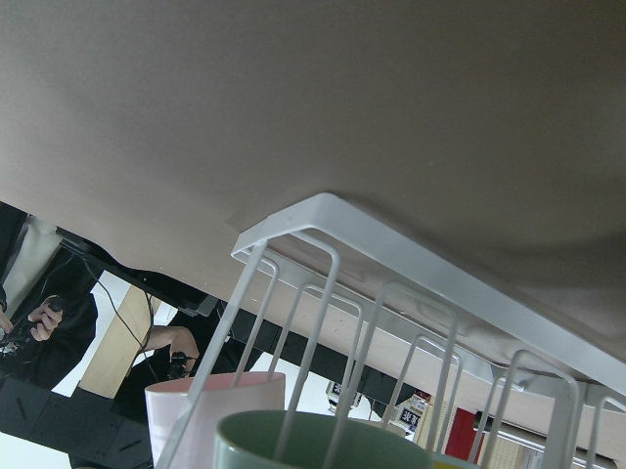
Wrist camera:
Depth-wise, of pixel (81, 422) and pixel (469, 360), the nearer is pixel (469, 360).
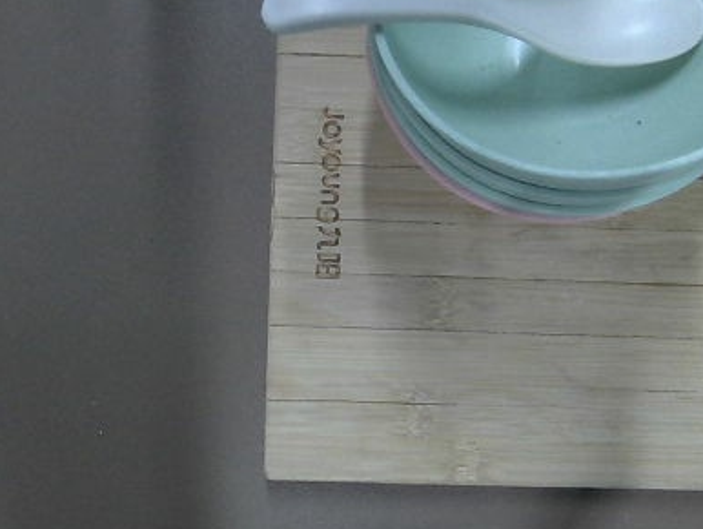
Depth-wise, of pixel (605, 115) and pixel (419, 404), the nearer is pixel (605, 115).
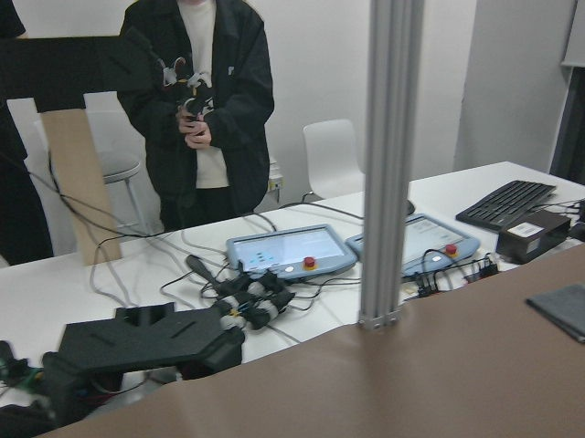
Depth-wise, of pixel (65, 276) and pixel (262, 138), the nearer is pixel (65, 276).
